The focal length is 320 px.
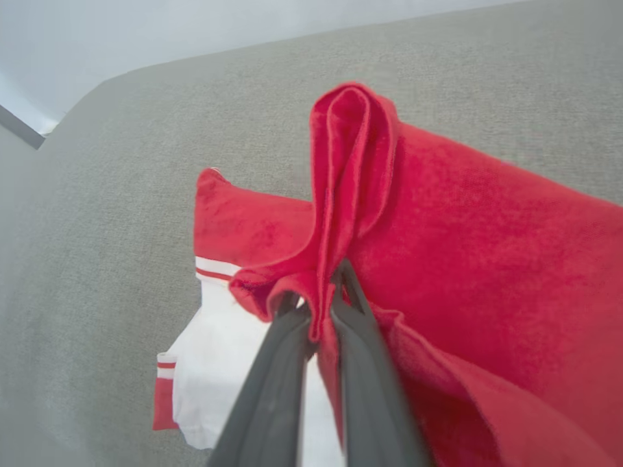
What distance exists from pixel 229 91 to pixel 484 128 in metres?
0.271

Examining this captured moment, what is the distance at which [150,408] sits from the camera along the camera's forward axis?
0.701 ft

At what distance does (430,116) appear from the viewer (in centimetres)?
24.2

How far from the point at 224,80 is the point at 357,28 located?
0.164 m

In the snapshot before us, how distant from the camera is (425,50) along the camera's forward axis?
295 mm

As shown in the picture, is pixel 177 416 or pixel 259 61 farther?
pixel 259 61

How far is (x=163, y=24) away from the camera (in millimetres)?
632

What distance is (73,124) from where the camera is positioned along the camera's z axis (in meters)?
0.514

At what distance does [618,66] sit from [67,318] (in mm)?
484

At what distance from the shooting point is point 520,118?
0.700 feet

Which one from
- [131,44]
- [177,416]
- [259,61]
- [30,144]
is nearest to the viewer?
[177,416]

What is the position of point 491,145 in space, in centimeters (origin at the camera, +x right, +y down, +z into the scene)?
(12.1, -5.9, 20.9)

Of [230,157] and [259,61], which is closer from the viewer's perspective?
[230,157]

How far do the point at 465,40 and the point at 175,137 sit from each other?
29.8 cm

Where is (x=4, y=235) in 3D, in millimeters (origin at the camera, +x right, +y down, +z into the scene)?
(-384, 2, 412)

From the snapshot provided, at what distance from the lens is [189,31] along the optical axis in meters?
0.628

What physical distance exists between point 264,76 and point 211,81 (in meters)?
0.080

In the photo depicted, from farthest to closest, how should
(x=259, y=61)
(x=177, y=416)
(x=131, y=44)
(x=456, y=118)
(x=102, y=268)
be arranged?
(x=131, y=44) > (x=259, y=61) > (x=102, y=268) > (x=456, y=118) > (x=177, y=416)

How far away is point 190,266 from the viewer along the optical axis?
0.254 meters

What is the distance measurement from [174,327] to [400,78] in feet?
0.898

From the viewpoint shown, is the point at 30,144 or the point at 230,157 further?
the point at 30,144

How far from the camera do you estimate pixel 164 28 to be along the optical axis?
638mm

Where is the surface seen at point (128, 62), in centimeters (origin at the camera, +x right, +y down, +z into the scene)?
(-39.3, -36.8, 73.2)
